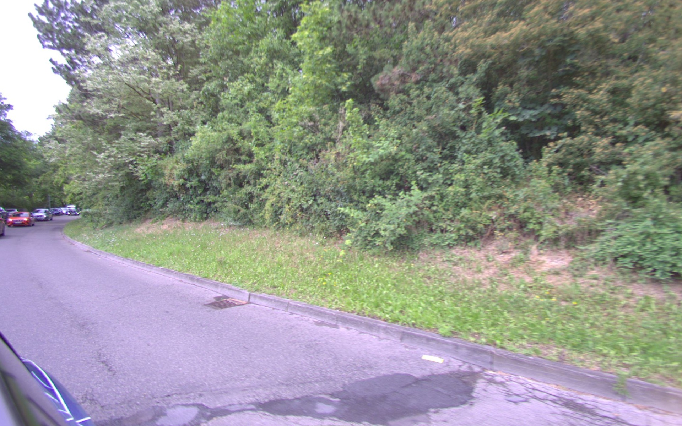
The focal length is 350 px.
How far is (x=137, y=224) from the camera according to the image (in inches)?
649

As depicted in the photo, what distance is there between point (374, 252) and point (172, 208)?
41.4 ft

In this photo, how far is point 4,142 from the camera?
37636 millimetres

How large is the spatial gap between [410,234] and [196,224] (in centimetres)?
894

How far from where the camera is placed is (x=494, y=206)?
5819 mm

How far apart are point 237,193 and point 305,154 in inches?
144

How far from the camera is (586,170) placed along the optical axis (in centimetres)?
607

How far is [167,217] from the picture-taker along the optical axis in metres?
16.0

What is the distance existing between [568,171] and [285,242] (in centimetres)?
554

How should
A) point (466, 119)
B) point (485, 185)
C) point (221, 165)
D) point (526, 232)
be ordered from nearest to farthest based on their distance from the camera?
point (526, 232) < point (485, 185) < point (466, 119) < point (221, 165)

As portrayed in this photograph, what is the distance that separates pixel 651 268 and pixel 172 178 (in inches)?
580

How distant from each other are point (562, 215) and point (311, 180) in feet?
17.2

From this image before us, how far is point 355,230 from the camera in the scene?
7273 mm

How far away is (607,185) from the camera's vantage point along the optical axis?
18.6 feet

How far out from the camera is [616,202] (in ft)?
15.3

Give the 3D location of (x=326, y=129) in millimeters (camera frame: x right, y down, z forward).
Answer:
(-223, -1903, 8455)

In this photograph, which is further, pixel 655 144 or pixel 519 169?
pixel 519 169

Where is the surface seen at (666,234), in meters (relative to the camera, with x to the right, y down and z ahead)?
(3.78, 0.25, 4.05)

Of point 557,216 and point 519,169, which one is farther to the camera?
point 519,169

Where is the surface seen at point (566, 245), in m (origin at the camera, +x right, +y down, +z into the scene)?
(3.23, 0.47, 4.97)

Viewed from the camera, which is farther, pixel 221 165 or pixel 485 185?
pixel 221 165

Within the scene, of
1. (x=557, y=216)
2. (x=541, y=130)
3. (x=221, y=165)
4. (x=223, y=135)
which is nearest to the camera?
(x=557, y=216)

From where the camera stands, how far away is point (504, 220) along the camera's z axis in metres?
5.77
